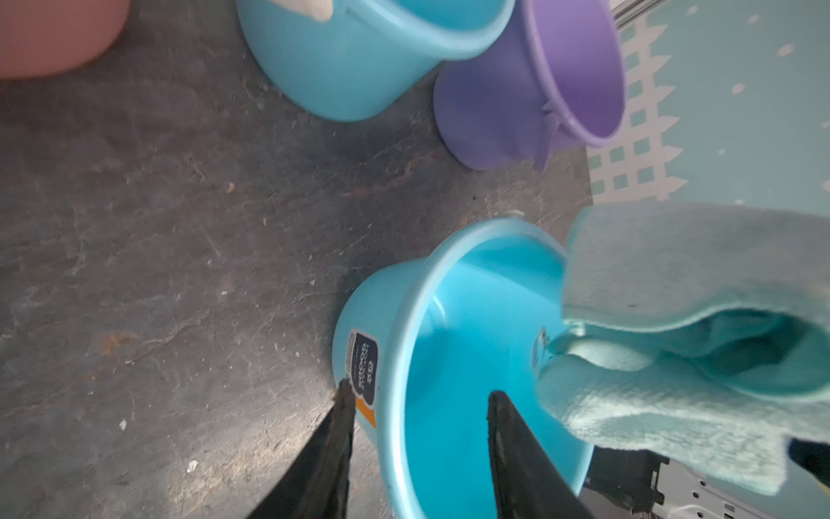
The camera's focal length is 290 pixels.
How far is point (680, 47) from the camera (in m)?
0.59
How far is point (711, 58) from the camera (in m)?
0.55
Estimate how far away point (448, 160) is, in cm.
42.8
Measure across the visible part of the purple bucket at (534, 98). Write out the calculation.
Actual size ≈ 24.7 cm
Edges: (435, 85), (625, 85)
Apparent size = 625 − 435 = 190 px
